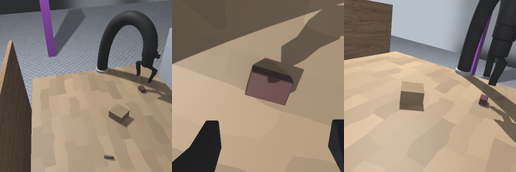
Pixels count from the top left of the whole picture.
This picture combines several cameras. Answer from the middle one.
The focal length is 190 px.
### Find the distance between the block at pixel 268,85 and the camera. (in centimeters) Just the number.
18.7

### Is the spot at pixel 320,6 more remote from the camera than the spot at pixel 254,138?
no

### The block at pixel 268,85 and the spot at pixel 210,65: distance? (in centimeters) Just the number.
6.8

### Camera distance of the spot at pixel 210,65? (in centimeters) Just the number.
20.4

